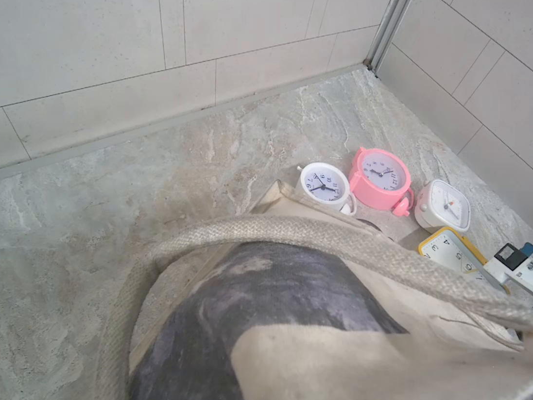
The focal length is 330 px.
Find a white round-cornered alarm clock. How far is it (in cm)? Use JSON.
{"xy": [443, 206], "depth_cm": 58.1}
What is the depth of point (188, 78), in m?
0.56
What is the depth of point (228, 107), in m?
0.62
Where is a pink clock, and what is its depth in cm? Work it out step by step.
Location: (378, 180)
Opposite edges: (351, 170), (409, 188)
Apparent span = √((409 - 351)² + (188 - 170)²) = 61 px
Physical span ≈ 10.7 cm
Distance from the camera = focal length · physical span / apparent span = 330 · 10.7 / 61 = 57.9 cm
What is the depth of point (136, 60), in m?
0.49
